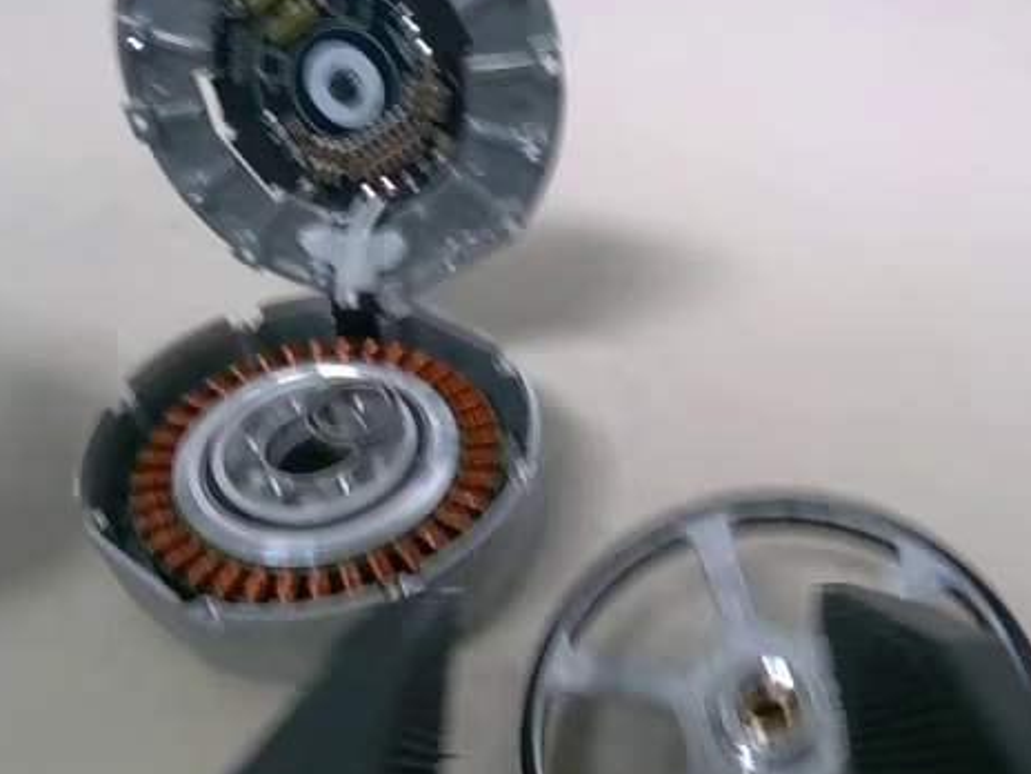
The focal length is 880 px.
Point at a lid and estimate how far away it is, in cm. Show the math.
Location: (358, 130)
Edges: (147, 143), (556, 143)
Size in pixels = 556 - 147 = 409 px
True size ≈ 8.9 cm
Distance = focal length × true size / size in pixels = 880 × 8.9 / 409 = 19.1 cm
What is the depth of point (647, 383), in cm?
23.3
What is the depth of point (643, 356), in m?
0.24
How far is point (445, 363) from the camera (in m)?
0.21
